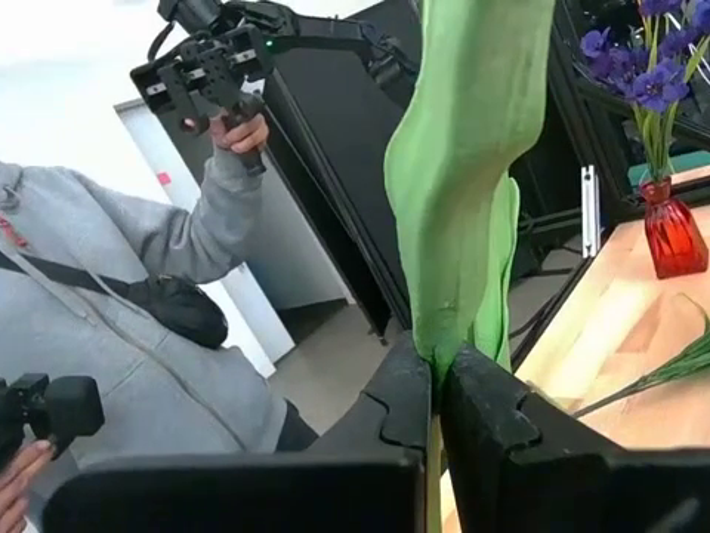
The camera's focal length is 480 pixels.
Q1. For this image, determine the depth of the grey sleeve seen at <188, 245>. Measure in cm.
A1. 75.3

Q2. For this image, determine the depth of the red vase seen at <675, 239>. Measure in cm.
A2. 54.4

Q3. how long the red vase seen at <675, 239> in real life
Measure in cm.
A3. 10.9

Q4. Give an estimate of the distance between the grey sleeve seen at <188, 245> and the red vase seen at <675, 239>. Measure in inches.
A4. 26.7

